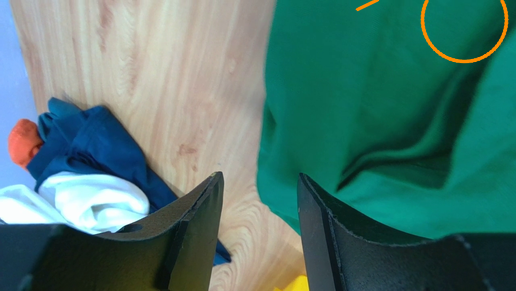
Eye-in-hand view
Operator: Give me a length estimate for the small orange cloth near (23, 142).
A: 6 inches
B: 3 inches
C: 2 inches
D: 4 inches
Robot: C
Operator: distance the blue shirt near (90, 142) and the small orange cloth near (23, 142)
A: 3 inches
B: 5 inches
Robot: A
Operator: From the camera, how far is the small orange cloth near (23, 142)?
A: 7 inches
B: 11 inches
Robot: B
